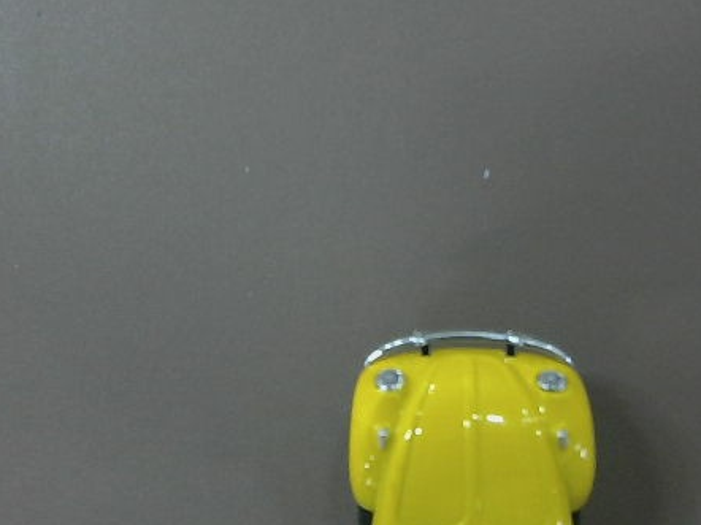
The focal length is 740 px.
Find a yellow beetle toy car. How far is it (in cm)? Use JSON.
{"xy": [470, 433], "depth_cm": 12.7}
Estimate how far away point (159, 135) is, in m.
0.186
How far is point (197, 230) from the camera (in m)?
0.183
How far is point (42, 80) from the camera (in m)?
0.189
